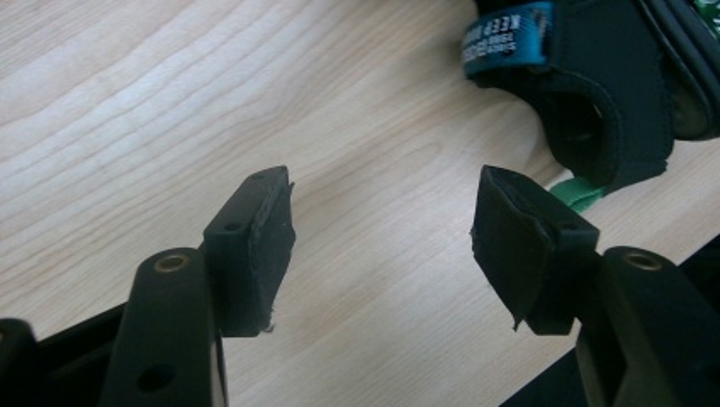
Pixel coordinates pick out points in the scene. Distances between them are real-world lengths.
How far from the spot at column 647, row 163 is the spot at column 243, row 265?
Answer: About 15.3 centimetres
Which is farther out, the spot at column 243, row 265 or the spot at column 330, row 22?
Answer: The spot at column 330, row 22
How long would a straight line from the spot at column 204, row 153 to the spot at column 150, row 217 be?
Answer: About 3.8 centimetres
